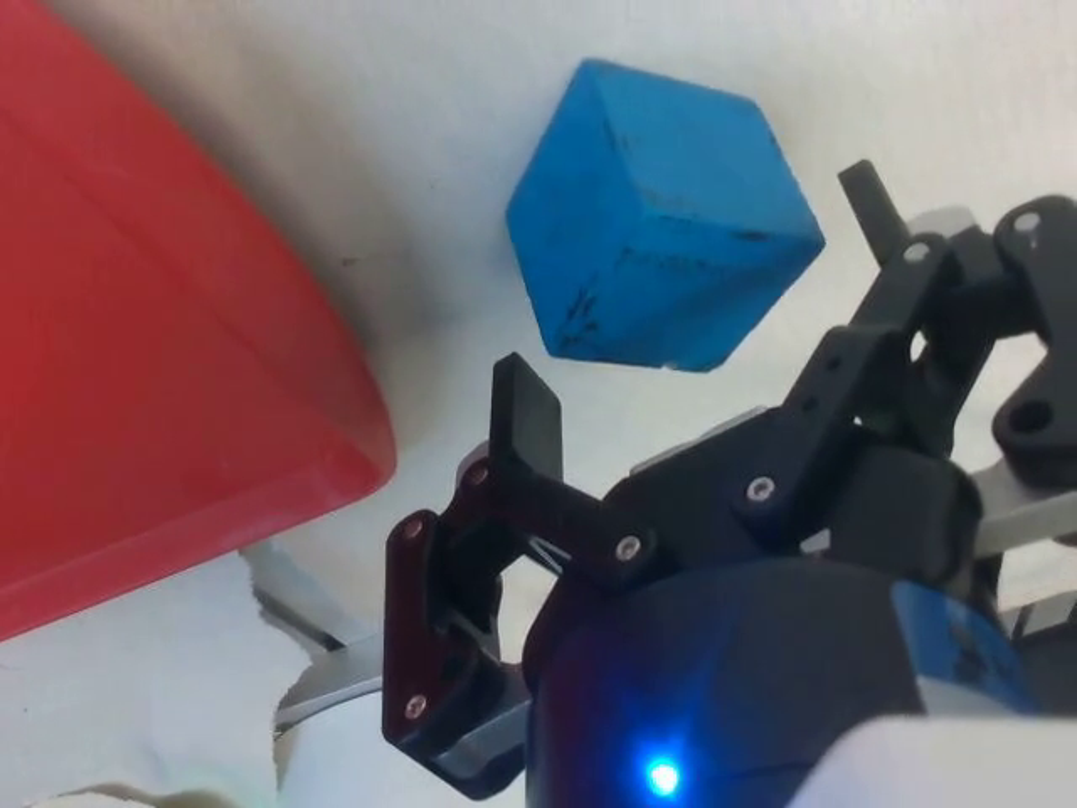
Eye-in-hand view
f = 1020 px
Operator: Is the large blue block more than 100 mm wide, edge to edge?
a. No b. Yes
Robot: a
Operator: Estimate the distance between the camera and the large blue block.
a. 402 mm b. 209 mm
Robot: b
Operator: If I'm looking through this camera, how far away is the red tray?
a. 277 mm b. 182 mm
Robot: a
